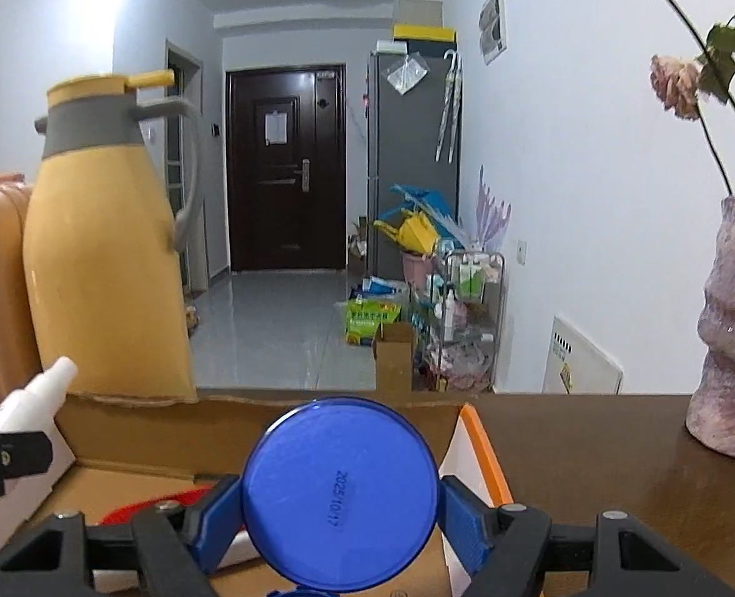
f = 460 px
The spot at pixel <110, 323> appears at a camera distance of 0.32 m.
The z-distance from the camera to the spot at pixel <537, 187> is 1.53 m.
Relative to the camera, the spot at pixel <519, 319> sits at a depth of 1.70 m.
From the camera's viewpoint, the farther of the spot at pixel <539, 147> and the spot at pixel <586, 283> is the spot at pixel <539, 147>.
